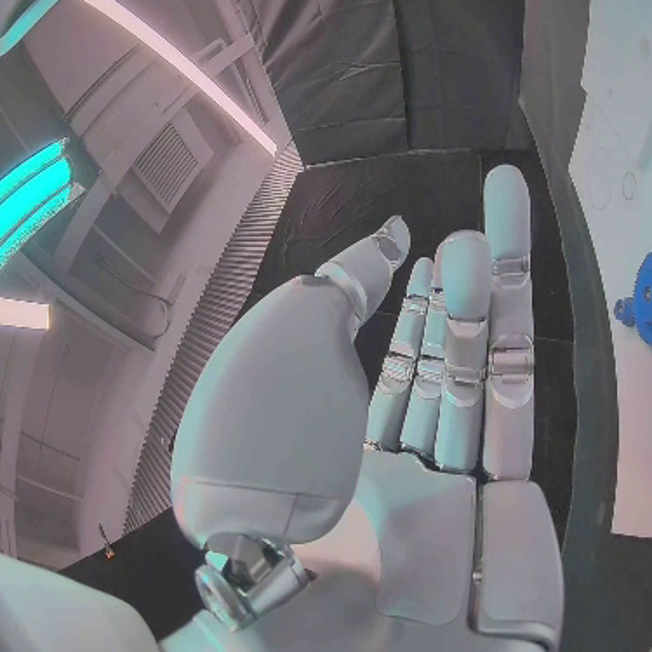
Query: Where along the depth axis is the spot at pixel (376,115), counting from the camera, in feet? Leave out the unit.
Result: 3.2
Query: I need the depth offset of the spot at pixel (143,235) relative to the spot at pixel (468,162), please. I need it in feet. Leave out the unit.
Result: 2.5
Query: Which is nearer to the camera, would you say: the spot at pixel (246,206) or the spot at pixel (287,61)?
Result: spot at pixel (287,61)
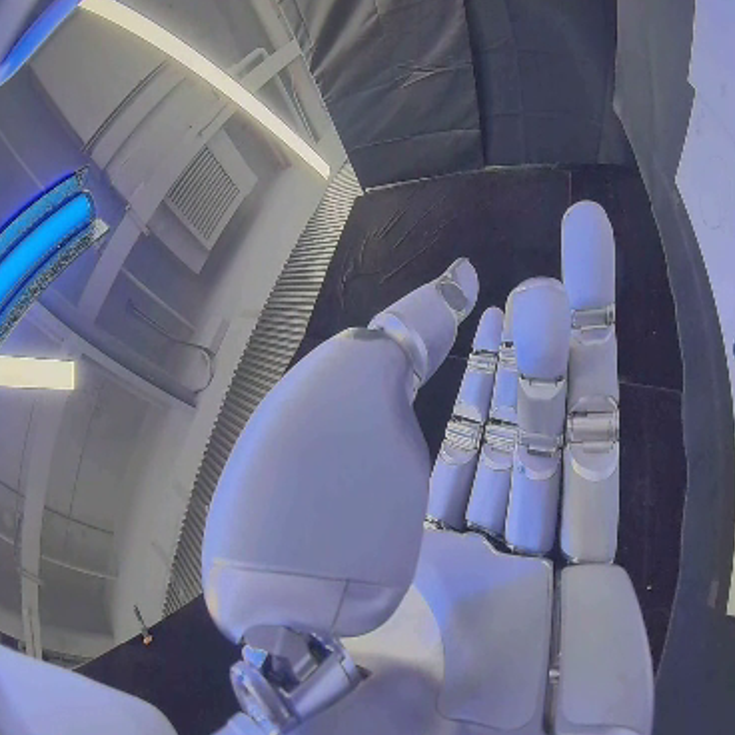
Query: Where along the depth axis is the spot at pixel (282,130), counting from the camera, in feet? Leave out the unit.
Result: 4.9
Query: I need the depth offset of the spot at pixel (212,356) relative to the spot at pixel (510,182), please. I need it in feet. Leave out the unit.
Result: 2.7
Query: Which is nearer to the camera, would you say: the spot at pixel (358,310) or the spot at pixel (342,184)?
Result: spot at pixel (358,310)
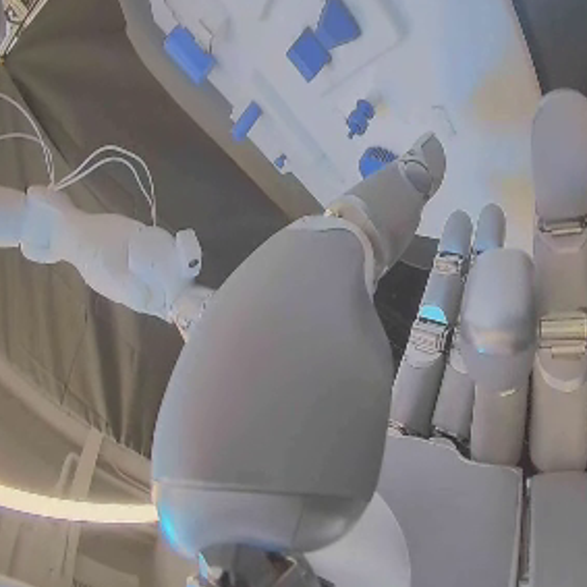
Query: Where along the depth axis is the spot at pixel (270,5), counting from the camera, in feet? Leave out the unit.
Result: 0.5
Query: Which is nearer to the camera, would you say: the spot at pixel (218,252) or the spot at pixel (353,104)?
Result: spot at pixel (353,104)
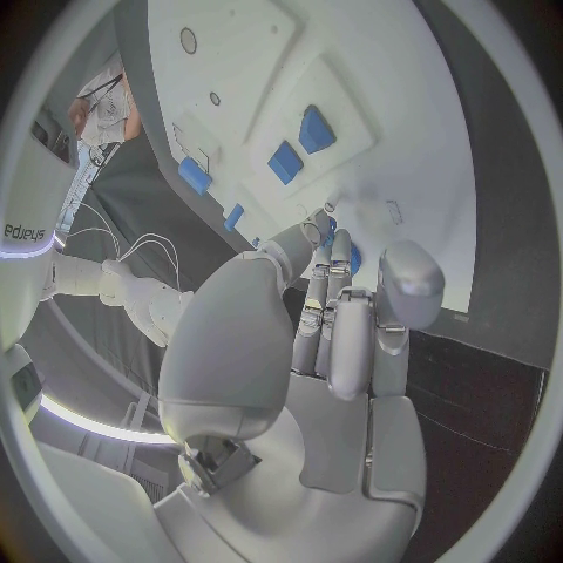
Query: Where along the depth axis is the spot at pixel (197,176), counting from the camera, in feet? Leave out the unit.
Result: 0.8
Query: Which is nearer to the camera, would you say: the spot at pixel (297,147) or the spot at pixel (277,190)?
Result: spot at pixel (297,147)
